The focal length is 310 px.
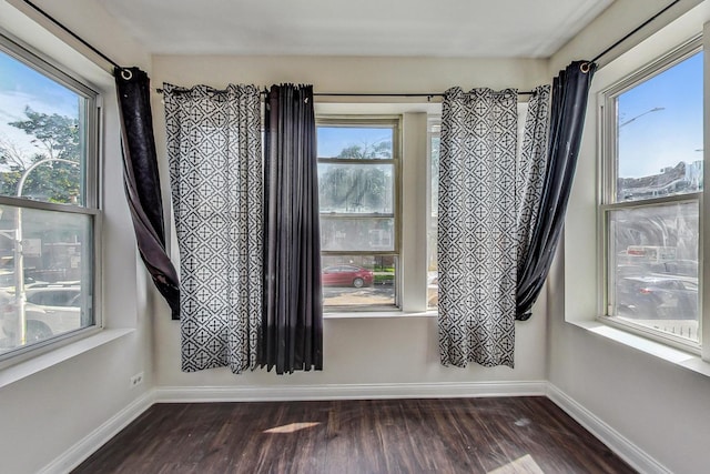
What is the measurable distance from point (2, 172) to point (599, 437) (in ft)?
11.9

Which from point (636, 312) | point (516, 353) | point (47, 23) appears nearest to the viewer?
point (47, 23)

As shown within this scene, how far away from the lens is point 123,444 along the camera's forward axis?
1896mm

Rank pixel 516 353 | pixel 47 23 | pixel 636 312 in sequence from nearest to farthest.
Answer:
1. pixel 47 23
2. pixel 636 312
3. pixel 516 353

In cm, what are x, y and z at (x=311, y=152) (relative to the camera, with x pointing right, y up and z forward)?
(-31, 60, 223)

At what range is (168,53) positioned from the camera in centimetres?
234

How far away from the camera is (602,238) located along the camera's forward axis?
2.16m

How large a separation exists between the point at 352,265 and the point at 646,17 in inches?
90.5

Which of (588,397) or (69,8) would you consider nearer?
(69,8)

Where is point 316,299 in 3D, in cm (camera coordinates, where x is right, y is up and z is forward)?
(-28, -45, 225)

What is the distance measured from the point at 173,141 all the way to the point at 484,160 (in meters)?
2.22

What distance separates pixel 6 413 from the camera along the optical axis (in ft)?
4.56

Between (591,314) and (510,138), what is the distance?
1381 millimetres

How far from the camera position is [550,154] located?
213 cm

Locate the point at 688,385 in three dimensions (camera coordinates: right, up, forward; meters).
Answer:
(1.58, -0.70, 1.48)

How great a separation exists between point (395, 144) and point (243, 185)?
4.09 feet

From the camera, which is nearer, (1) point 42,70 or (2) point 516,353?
(1) point 42,70

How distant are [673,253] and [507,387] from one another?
1418 mm

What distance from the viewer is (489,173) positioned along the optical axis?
2.27 meters

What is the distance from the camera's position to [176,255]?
238 centimetres

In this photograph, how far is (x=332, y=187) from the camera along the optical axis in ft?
8.31

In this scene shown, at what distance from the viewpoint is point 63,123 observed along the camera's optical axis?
6.14ft
